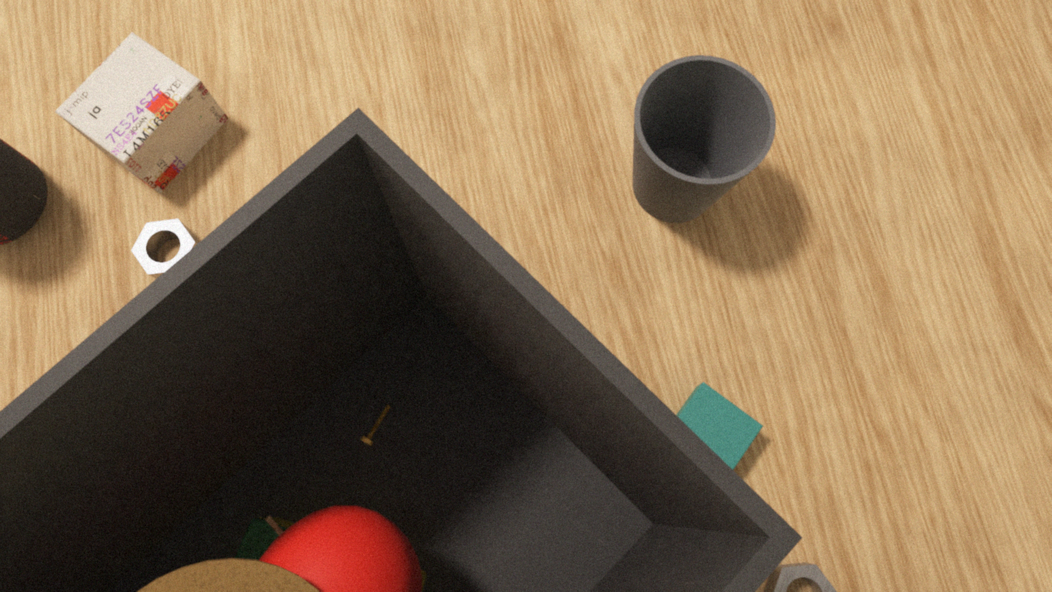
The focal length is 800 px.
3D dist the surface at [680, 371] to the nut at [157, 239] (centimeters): 32.5
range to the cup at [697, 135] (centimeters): 49.0
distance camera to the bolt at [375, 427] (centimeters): 45.7
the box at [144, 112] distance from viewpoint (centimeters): 46.2
